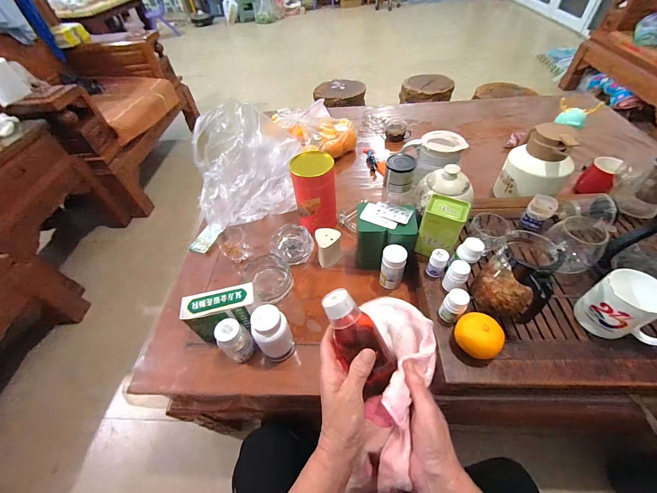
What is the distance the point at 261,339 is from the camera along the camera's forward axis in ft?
1.58

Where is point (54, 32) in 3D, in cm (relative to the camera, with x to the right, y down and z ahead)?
(-152.7, -119.2, 157.2)

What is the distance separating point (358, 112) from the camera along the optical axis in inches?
47.17

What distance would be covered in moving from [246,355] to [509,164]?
30.94 inches

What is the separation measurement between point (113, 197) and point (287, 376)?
1460 mm

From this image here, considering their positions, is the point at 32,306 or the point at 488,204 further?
the point at 32,306

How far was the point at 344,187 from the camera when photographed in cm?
92.4

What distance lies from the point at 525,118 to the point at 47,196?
2.05m

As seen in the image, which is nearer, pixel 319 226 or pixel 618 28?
pixel 319 226

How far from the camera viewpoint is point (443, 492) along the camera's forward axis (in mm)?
272

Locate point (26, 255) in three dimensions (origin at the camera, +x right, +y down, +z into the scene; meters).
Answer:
(-1.092, 0.032, 1.018)

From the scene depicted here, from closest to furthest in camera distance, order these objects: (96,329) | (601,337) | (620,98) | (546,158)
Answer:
(601,337) → (546,158) → (96,329) → (620,98)

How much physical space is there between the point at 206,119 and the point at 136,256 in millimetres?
818

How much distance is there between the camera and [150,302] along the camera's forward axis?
1191 millimetres

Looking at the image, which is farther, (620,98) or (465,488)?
(620,98)

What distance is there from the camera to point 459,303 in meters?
0.47

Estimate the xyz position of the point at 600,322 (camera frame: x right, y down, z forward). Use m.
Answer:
(0.451, 0.126, 0.467)

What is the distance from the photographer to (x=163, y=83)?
1721mm

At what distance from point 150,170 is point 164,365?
1863 millimetres

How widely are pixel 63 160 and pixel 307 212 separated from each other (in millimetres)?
1203

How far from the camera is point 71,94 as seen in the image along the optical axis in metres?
1.21

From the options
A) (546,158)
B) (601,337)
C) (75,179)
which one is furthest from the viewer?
(75,179)

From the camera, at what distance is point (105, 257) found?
50.92 inches
